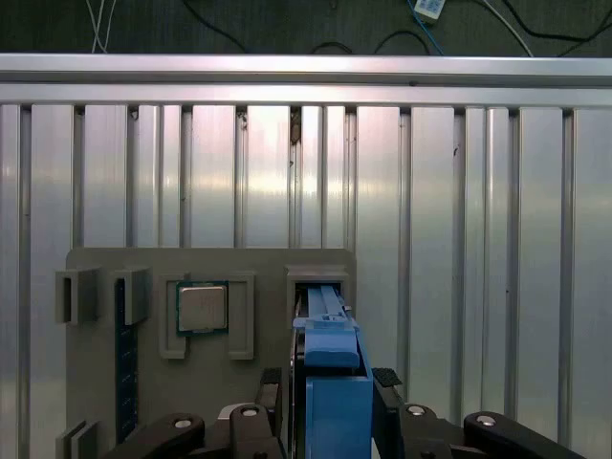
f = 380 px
### Can you measure the point at x=144, y=164 to the point at x=324, y=148 (inches)?
It comes to 5.2 in.

### For this image, determine the depth of the memory stick at x=120, y=364. (Unit: inches)
Estimated at 9.8 in.

### So how far away from us is the point at x=144, y=164 in this picture (inches)?
Around 11.0 in.

### depth from camera for the point at x=105, y=434
(Unit: inches)
Approximately 10.6 in.

### Verify: the point at x=87, y=382 has smaller depth from the camera than the point at x=396, y=14. Write 1 for yes and 0 for no.
1

### Looking at this photo, what's the depth of the point at x=609, y=334 (inches)?
Roughly 10.9 in.

### how far away is the processor at x=202, y=307 from the camera in this shot
(Unit: inches)
About 10.2 in from the camera.

